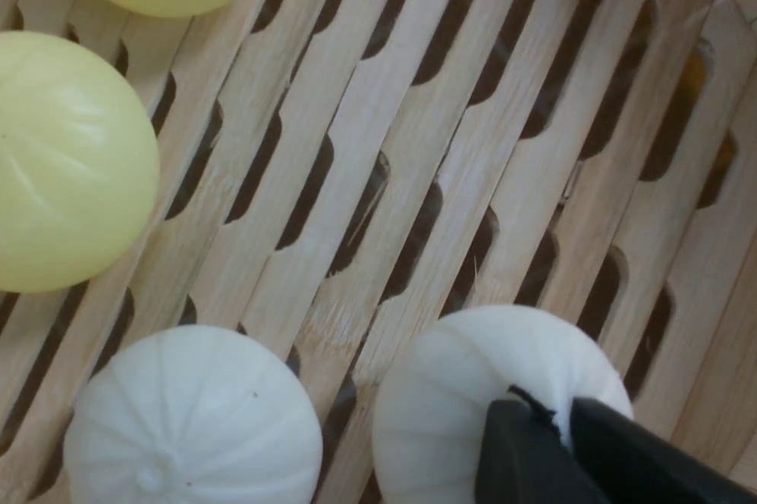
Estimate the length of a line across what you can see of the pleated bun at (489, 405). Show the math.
Real size ≈ 5.0 cm
Endpoints: (382, 496), (580, 330)
Apparent size = √((580 − 382)² + (496 − 330)²) = 258 px
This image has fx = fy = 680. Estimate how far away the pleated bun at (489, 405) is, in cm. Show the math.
Distance = focal length × real size / apparent size = 680 × 5.0 / 258 = 13.2 cm
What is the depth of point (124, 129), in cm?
14.1
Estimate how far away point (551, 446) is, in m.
0.099
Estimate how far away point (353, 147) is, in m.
0.169
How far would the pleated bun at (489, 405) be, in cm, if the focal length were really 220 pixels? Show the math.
Distance = focal length × real size / apparent size = 220 × 5.0 / 258 = 4.3 cm
